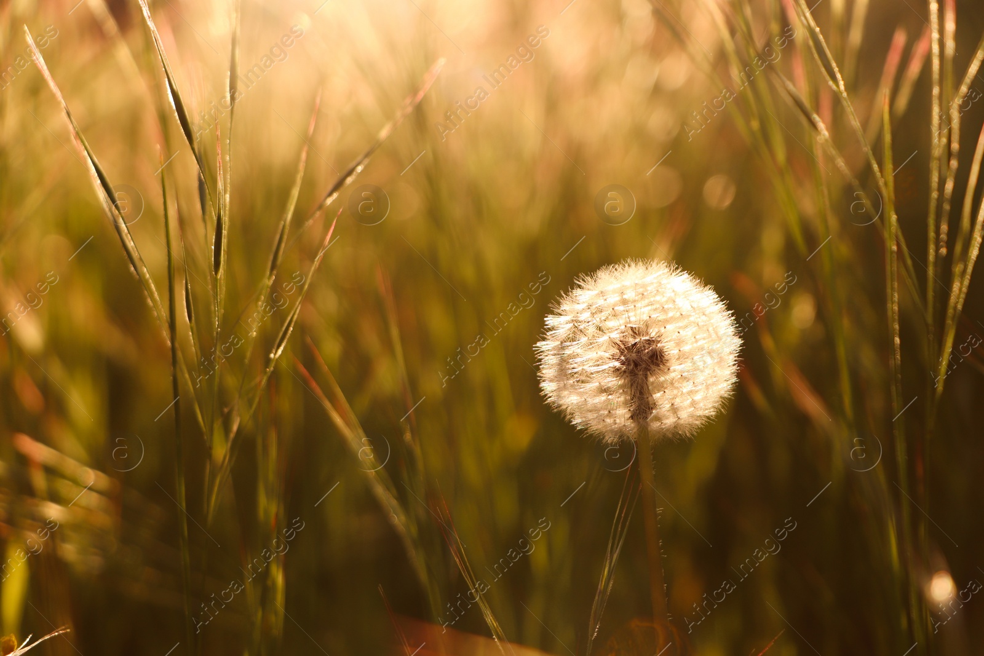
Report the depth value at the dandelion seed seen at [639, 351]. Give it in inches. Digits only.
7.3
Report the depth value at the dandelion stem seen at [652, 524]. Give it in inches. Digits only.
6.4
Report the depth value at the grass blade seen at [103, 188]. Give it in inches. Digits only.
6.1
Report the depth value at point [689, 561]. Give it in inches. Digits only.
10.1
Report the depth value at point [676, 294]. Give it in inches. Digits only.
7.3
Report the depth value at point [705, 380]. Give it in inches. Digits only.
7.2
